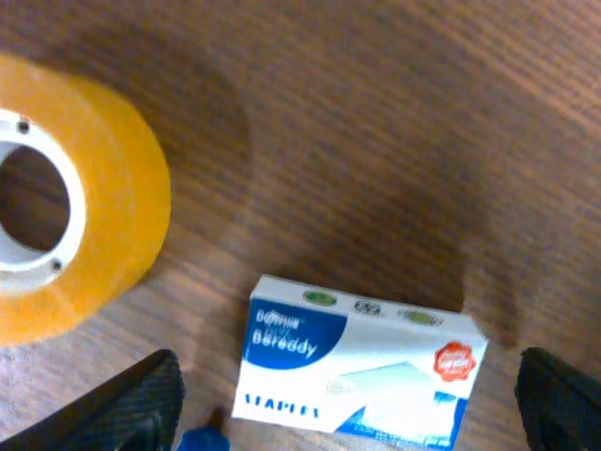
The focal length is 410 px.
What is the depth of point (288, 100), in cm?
9.4
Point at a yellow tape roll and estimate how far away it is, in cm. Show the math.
Position in the image: (30, 292)
Edge pixels: (61, 74), (61, 332)
Apparent size = 332 − 74 = 258 px
Real size ≈ 5.0 cm
Distance from the camera = focal length × real size / apparent size = 410 × 5.0 / 258 = 7.9 cm
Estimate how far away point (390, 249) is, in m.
0.100
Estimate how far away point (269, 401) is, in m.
0.090
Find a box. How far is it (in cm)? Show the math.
Position in the image: (361, 363)
Edge pixels: (244, 345), (472, 383)
Apparent size = √((472 − 244)² + (383 − 345)²) = 231 px
Real size ≈ 5.0 cm
Distance from the camera = focal length × real size / apparent size = 410 × 5.0 / 231 = 8.9 cm
